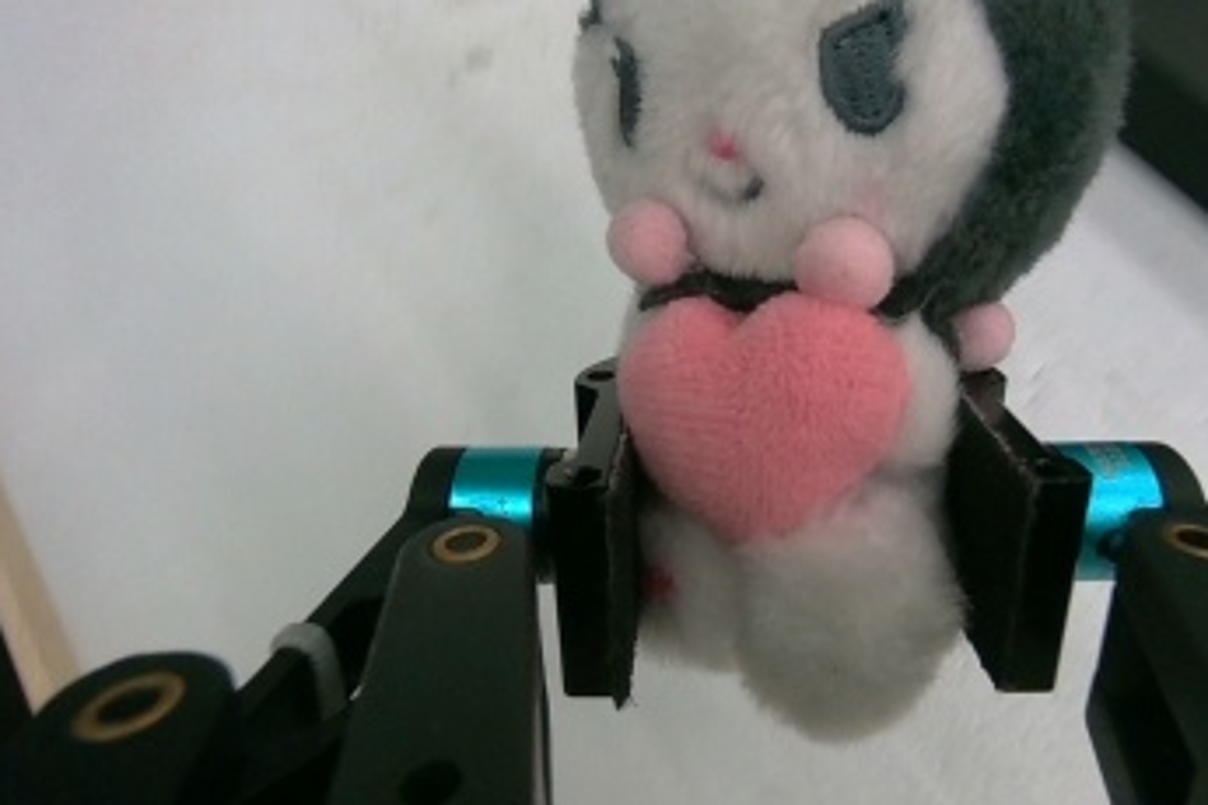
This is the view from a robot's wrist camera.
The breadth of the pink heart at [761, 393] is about 1.1 in.
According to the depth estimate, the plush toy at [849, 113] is 2.9 in from the camera.
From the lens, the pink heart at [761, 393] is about 3.0 in away.
